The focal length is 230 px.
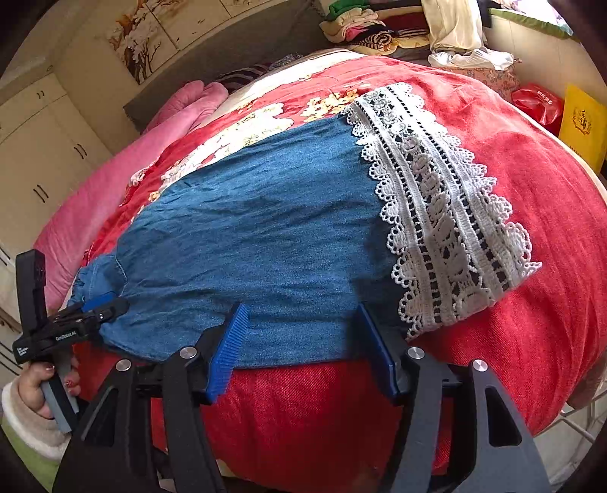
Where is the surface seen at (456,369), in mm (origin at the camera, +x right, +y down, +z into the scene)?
(59, 46, 65)

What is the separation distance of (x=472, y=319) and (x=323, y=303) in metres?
0.07

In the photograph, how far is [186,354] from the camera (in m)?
0.07

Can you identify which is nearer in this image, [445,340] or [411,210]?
[445,340]

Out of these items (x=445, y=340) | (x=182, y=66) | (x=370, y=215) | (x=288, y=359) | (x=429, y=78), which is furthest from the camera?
(x=182, y=66)

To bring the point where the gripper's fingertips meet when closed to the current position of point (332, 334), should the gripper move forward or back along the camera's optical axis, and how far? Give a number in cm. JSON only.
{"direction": "back", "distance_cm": 2.3}

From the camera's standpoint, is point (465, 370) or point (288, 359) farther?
point (288, 359)

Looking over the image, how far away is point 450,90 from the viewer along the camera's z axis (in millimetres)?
178

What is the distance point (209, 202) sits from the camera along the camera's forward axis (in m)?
0.20

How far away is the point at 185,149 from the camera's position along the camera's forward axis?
0.53 meters

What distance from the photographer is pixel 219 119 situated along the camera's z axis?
2.015 feet

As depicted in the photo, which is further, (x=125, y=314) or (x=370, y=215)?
(x=125, y=314)

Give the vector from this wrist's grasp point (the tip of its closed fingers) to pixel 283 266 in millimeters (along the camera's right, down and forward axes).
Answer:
(-12, -26, 7)

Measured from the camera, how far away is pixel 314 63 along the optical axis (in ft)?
2.61

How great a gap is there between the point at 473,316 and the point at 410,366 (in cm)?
4.3

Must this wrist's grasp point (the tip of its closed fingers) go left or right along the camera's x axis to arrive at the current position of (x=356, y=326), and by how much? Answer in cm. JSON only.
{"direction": "right", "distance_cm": 2.5}

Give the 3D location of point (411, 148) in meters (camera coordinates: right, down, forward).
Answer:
(0.074, -0.068, 0.133)

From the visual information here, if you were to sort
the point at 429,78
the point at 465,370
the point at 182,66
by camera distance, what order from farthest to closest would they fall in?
the point at 182,66
the point at 429,78
the point at 465,370

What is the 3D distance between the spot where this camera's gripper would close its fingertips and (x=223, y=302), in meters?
0.05

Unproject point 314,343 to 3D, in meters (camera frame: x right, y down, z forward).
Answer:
(0.006, 0.046, 0.106)

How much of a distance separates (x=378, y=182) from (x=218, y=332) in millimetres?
126

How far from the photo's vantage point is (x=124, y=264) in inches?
8.32

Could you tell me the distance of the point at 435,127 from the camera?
0.432ft

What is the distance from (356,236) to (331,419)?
98 millimetres

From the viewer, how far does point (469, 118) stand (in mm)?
147

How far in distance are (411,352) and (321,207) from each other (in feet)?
0.34

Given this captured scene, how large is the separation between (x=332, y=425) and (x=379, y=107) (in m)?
0.22
